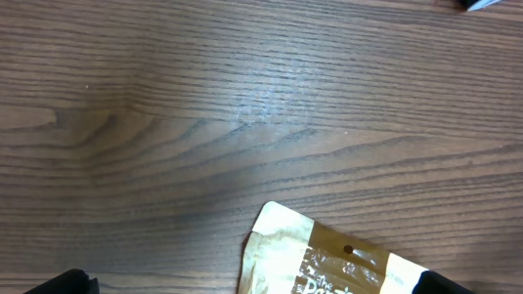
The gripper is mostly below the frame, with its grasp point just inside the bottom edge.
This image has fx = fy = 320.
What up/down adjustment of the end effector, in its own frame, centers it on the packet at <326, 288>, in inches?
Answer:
Down 4.4 inches.
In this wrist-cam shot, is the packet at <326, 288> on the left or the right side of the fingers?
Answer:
Right.
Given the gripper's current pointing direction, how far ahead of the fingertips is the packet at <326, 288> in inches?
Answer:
4.3 inches.
